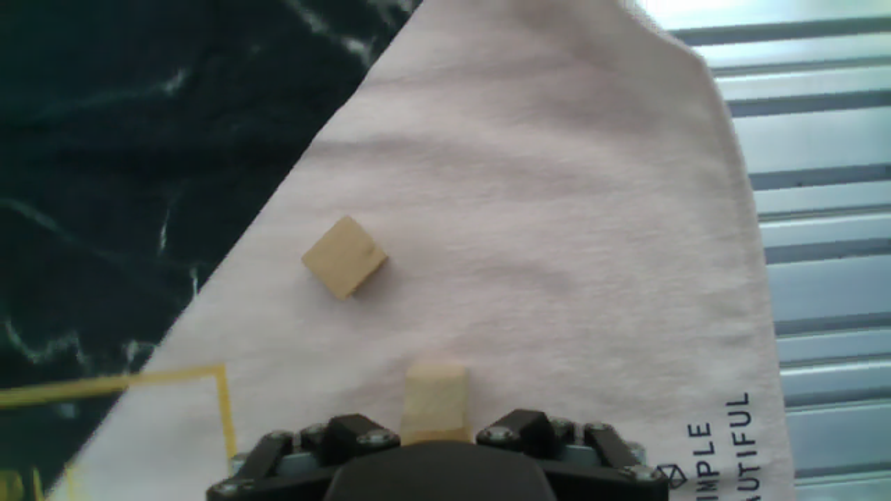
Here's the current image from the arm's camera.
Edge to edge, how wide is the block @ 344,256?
~32 millimetres
